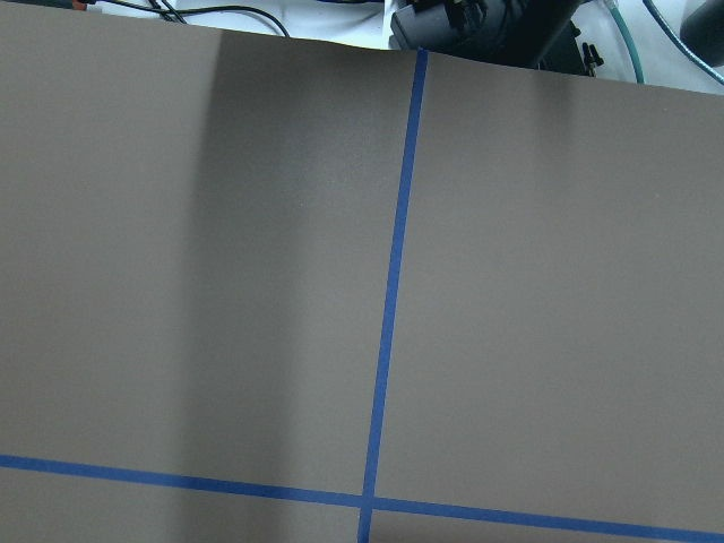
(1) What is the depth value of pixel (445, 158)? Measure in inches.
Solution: 19 inches
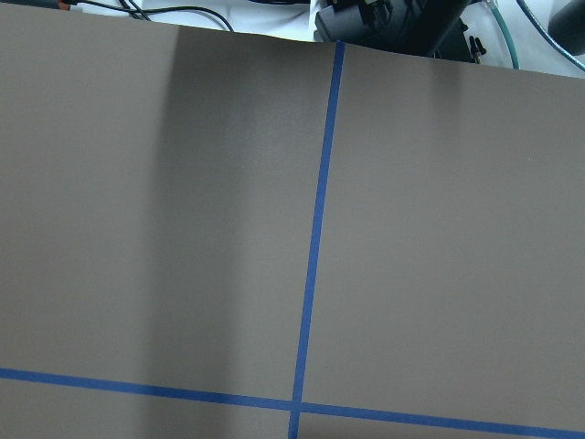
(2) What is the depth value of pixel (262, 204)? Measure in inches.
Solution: 18 inches
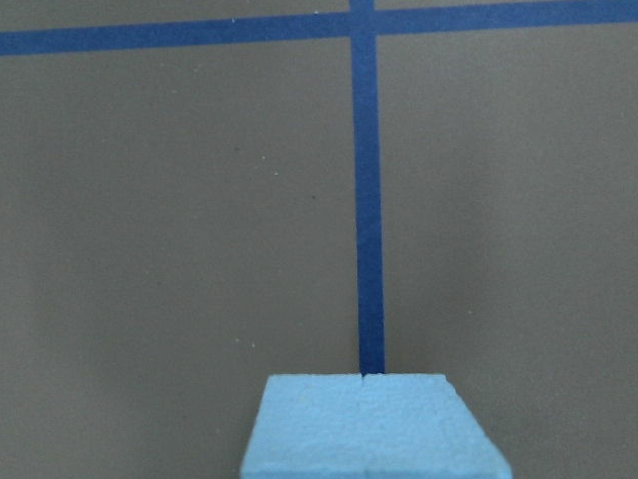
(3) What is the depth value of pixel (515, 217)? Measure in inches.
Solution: 7 inches
